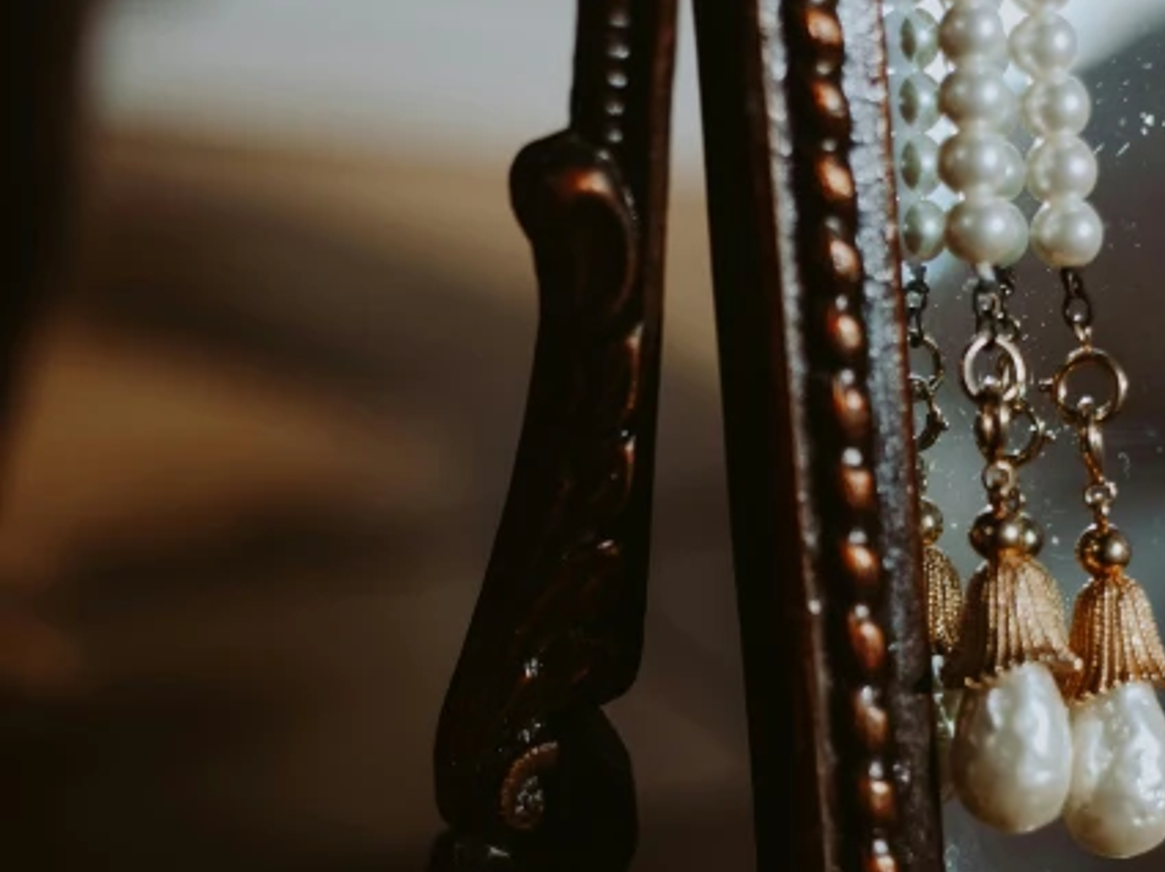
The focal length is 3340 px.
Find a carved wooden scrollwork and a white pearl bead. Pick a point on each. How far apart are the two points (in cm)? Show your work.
Carved wooden scrollwork: pixel (574, 634), depth ≈ 27.5 cm
White pearl bead: pixel (1122, 774), depth ≈ 27.9 cm
Offset in the image plane ≈ 4.7 cm
Depth offset = 27.9 − 27.5 = 0.4 cm
Distance = √(offset in the image plane² + depth offset²) = √(4.7² + 0.4²) = 4.7 cm
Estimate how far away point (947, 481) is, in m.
0.283
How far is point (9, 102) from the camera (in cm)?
33.4
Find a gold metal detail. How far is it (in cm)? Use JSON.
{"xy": [1010, 623], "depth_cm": 27.4}
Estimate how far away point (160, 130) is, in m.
0.343
